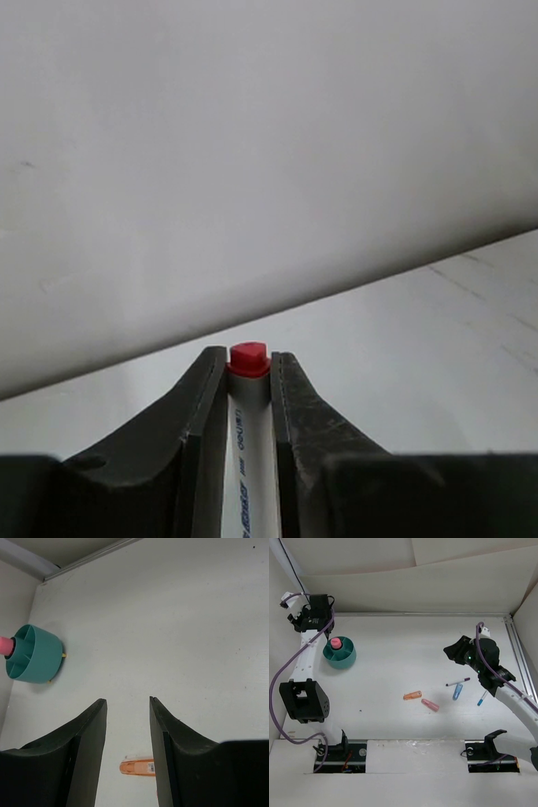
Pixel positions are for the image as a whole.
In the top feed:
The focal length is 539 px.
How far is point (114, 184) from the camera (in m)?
0.282
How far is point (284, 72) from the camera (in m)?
0.256
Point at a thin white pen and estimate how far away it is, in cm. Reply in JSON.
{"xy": [245, 488], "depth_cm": 15.6}
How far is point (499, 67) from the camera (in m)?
0.308
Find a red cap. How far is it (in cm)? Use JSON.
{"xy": [247, 358], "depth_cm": 14.8}
